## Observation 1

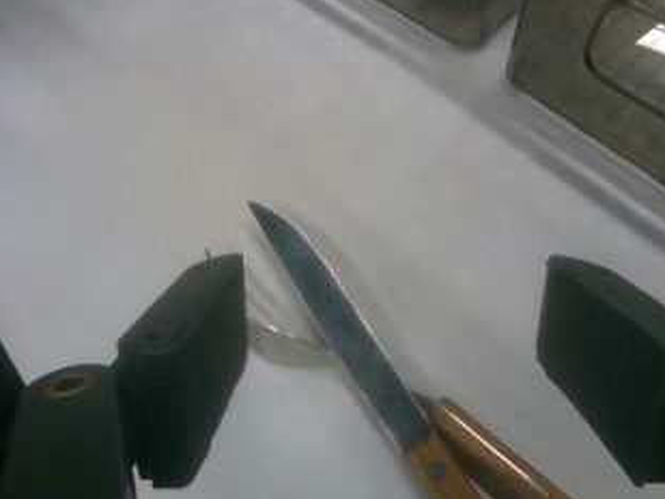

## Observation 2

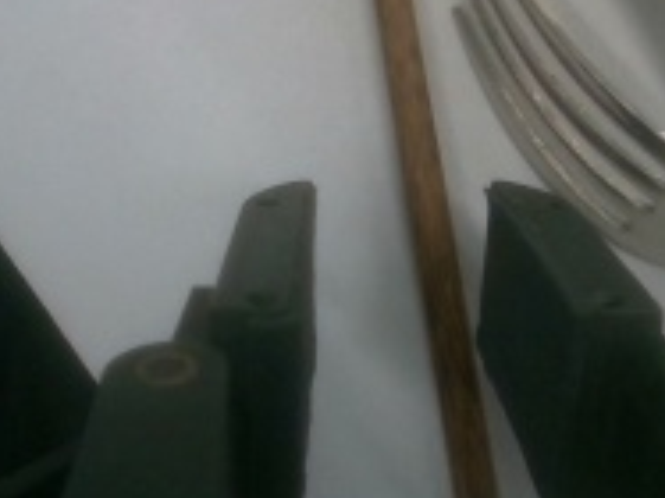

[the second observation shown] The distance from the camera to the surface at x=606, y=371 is 72 millimetres.
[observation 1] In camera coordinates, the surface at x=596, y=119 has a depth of 188 millimetres.
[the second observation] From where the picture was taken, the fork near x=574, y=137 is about 119 millimetres away.
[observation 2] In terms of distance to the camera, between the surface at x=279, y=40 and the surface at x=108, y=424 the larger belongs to the surface at x=279, y=40.
